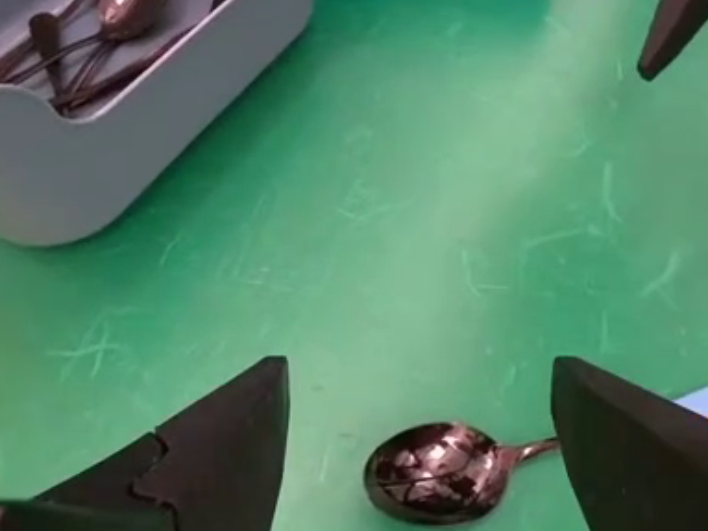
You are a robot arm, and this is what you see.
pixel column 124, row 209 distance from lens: 0.313 metres
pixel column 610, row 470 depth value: 0.083 metres
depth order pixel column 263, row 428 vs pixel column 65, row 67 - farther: Pixel column 65, row 67
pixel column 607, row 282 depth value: 0.287 metres
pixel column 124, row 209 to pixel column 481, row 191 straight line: 0.186 metres
